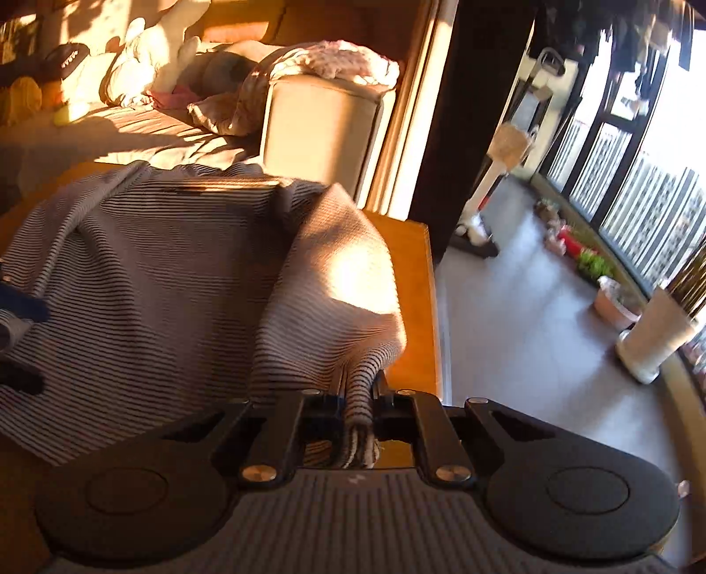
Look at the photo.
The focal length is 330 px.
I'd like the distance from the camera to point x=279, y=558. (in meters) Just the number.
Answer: 0.036
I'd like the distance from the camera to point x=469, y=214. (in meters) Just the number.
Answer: 1.551
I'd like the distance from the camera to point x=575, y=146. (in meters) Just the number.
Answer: 2.558
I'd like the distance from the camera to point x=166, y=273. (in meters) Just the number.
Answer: 0.197
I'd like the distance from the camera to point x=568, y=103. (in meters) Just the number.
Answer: 2.603
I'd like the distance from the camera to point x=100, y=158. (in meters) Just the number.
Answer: 0.683
